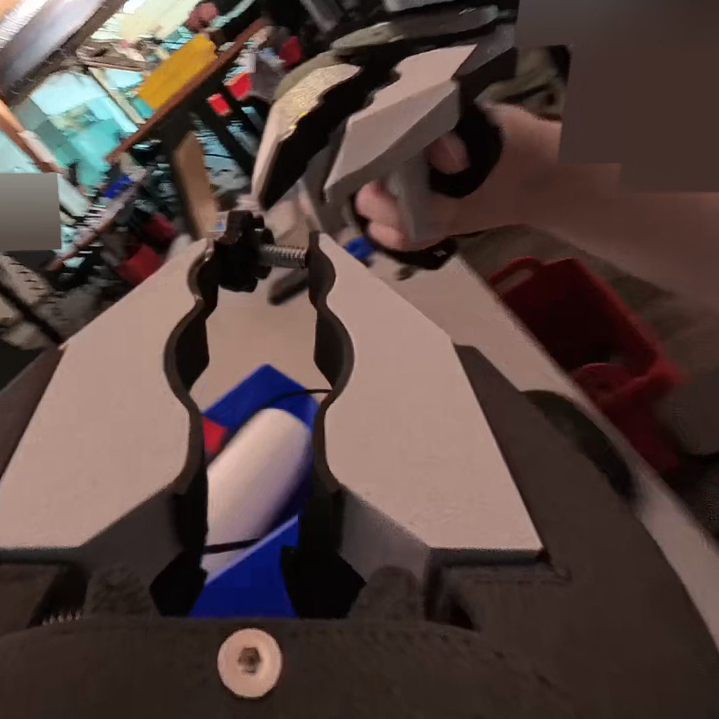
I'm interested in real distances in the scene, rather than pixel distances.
| pixel (x=188, y=221) to pixel (x=284, y=556) straight line | 887 mm |
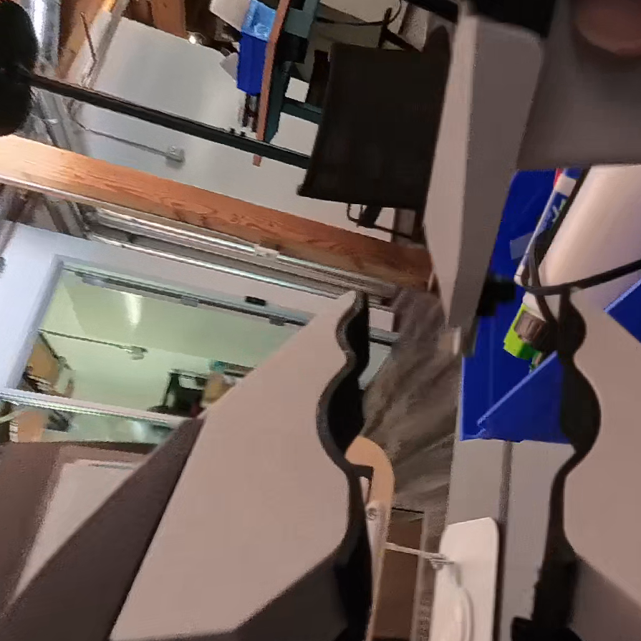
| pixel (x=408, y=316) to pixel (x=102, y=425) straight line | 2256 mm |
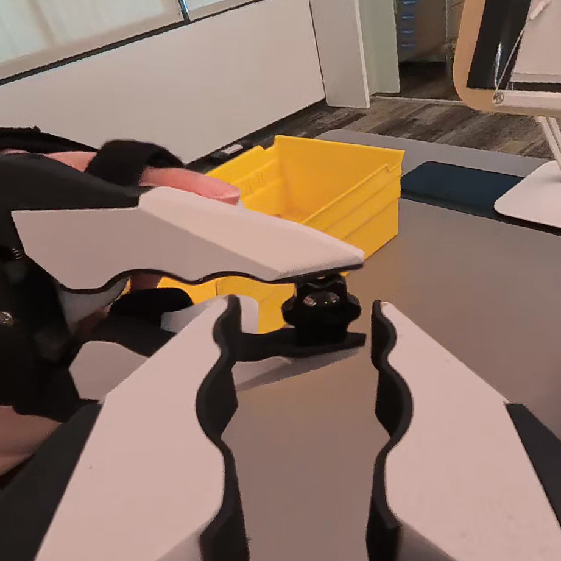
| pixel (x=523, y=342) to pixel (x=5, y=97) straight line | 2837 mm |
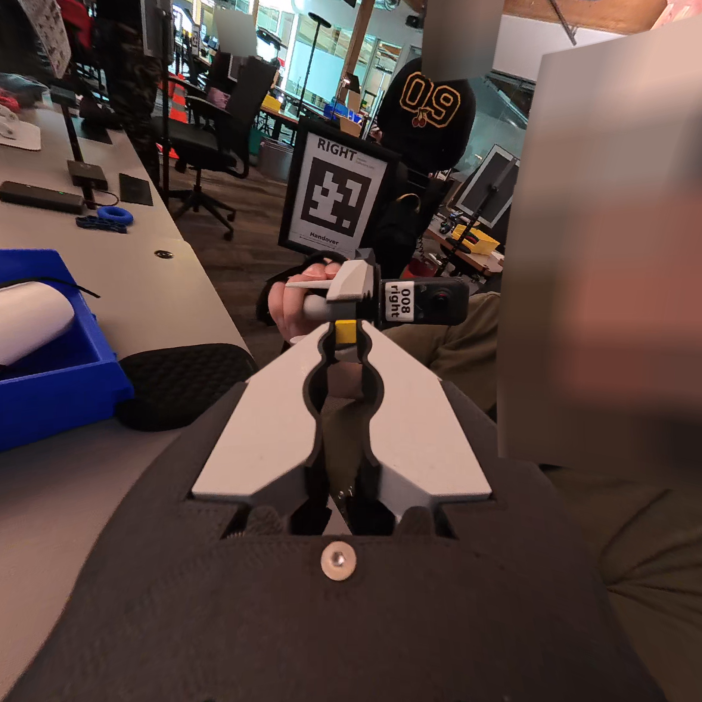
| pixel (x=657, y=693) to pixel (x=367, y=329) straight line | 105 mm |
